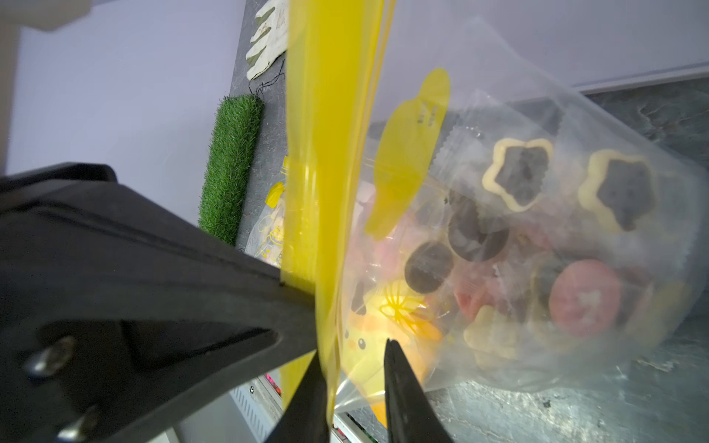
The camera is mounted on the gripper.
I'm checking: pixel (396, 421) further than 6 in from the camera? nope
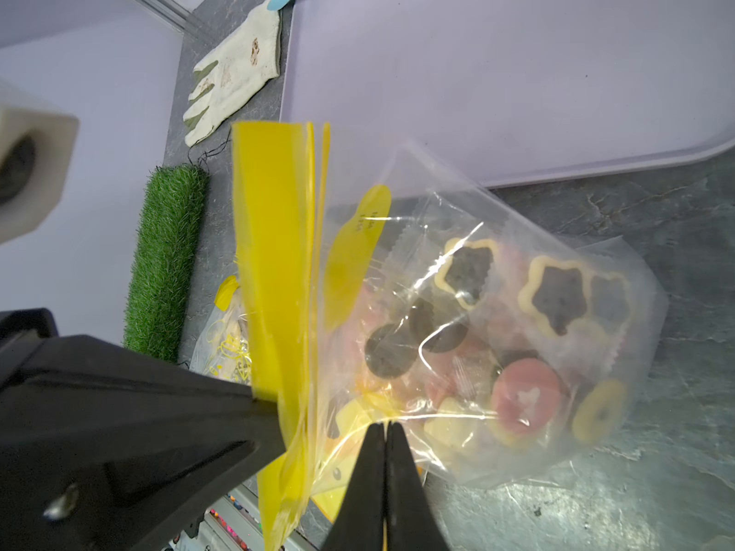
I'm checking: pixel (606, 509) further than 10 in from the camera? nope
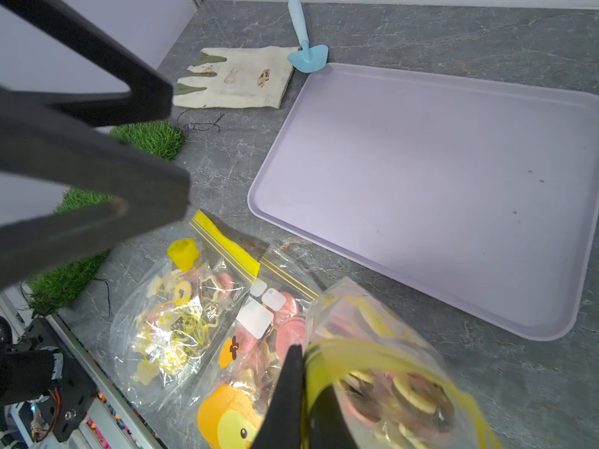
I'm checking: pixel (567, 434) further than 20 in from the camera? nope
